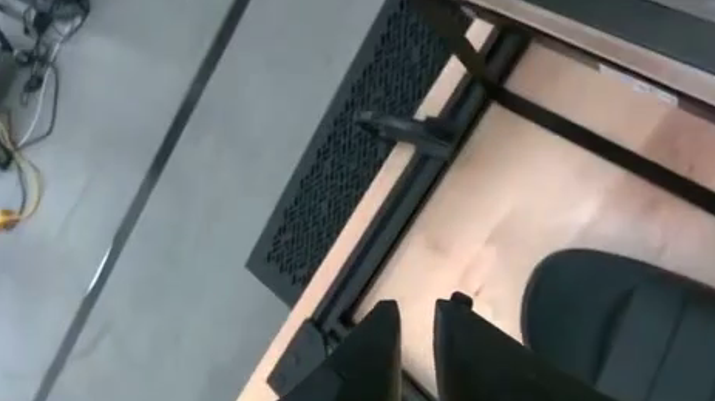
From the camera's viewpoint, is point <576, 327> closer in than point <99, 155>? Yes.
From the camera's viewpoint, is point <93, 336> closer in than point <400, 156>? No.
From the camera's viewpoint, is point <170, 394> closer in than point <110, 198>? Yes.
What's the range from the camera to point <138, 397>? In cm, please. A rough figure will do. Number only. 181
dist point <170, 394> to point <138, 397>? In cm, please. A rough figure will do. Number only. 19
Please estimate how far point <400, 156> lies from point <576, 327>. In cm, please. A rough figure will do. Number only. 17
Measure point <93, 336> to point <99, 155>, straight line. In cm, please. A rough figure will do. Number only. 76
